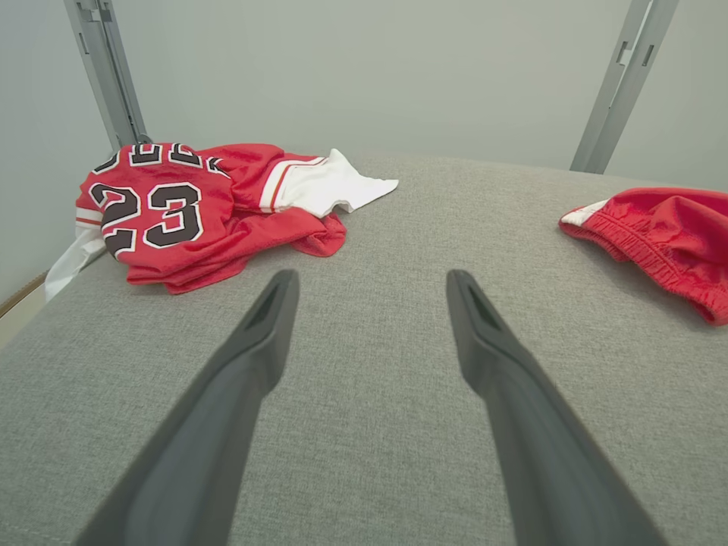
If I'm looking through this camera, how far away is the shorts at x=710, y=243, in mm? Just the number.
256
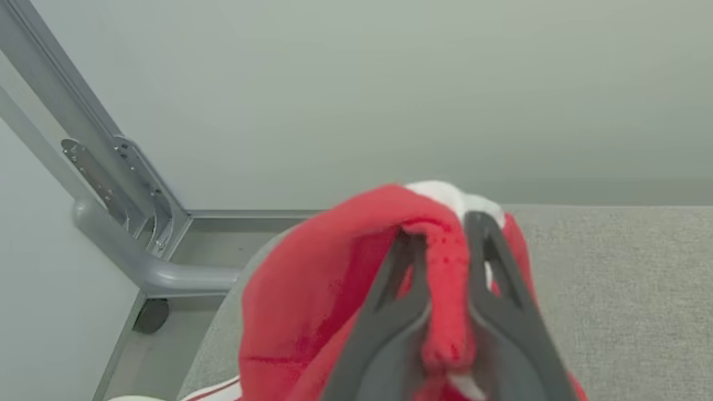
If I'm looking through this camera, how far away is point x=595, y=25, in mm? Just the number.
533
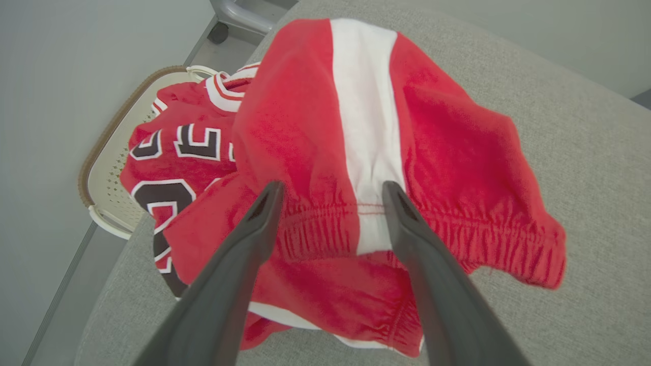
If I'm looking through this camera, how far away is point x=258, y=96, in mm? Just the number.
116
